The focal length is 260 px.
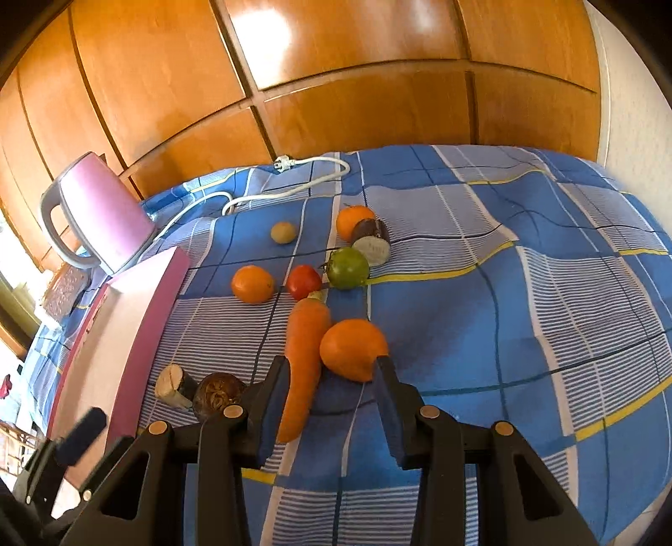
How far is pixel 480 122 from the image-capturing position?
343mm

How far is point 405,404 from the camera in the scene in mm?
82

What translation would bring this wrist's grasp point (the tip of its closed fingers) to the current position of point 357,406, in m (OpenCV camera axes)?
(0.015, 0.029, 0.011)

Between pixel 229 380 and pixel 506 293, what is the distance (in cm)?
19.7

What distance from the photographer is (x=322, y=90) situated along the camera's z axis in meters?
0.343

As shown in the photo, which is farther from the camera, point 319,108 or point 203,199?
point 203,199

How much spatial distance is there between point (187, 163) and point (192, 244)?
0.877ft

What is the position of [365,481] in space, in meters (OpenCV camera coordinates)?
(0.018, 0.096, 0.106)

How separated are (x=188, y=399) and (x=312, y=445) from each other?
100 millimetres

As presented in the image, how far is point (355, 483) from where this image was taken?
0.106m

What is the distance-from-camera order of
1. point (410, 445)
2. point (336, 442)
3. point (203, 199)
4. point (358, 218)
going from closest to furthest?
1. point (410, 445)
2. point (336, 442)
3. point (358, 218)
4. point (203, 199)

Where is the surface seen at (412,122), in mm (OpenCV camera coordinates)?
(148, -306, 373)

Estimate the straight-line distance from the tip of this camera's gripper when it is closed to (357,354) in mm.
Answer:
17

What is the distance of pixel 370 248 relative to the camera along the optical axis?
0.676 feet

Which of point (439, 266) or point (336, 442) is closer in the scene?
point (336, 442)

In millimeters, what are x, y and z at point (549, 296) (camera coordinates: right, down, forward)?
(174, 3, 150)

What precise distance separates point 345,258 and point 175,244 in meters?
0.297

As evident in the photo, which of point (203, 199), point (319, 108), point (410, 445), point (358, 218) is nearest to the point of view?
point (410, 445)

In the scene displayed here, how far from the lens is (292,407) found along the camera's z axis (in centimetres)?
13.5

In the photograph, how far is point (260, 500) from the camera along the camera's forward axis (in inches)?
4.33

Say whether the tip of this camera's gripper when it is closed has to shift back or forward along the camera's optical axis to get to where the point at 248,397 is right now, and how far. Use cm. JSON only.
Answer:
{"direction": "back", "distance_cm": 4.2}

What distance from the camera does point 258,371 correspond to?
0.176 meters

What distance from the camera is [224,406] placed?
138mm

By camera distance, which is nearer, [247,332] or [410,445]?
[410,445]

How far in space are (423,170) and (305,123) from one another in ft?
0.764

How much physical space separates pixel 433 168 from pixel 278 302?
0.287 metres

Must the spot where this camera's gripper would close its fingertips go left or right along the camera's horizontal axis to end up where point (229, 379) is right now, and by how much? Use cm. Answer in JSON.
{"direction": "left", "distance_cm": 6.7}
